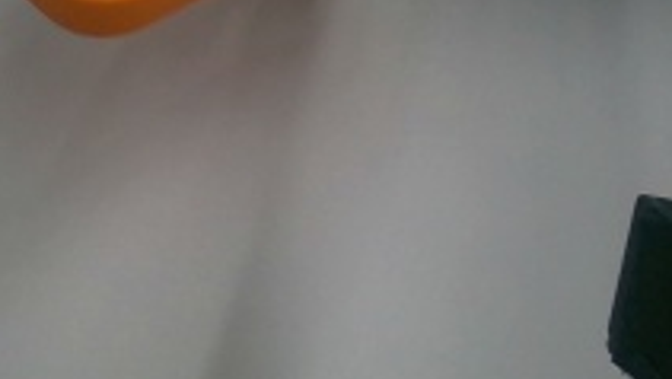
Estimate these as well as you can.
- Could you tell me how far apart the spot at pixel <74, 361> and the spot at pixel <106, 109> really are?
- 8.8 centimeters
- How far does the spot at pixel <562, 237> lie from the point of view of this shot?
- 24.4 centimeters
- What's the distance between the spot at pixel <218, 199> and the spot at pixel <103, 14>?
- 9.7 centimeters
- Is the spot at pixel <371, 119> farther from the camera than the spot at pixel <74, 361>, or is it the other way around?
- The spot at pixel <371, 119>
